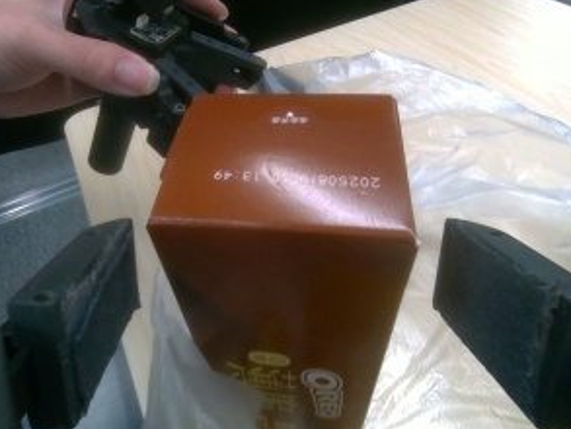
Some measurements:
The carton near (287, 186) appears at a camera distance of 8.6 cm.
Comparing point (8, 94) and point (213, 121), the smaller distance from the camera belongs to point (213, 121).
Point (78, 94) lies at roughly 24.5 cm from the camera.
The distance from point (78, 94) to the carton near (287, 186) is 21.3 cm.
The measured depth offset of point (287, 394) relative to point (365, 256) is 4.8 cm.
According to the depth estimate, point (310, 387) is 13.0 cm from the camera.
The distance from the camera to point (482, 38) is 50.2 cm.
